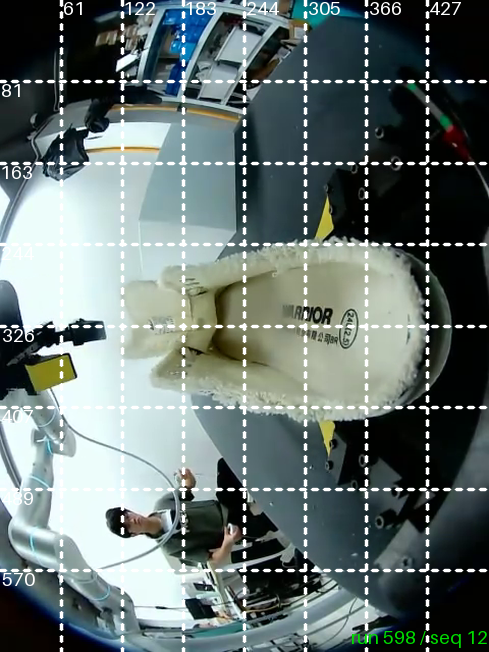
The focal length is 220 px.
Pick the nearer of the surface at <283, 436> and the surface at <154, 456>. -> The surface at <283, 436>, it seems.
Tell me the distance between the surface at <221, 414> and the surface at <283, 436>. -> ~18.9 cm
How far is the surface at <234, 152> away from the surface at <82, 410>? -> Roughly 169.7 cm.
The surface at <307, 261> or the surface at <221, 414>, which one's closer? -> The surface at <307, 261>, it seems.
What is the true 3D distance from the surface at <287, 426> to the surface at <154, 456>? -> 166.8 cm
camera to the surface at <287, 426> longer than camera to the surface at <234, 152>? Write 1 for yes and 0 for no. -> 0
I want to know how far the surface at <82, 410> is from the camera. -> Maybe 113.6 cm.
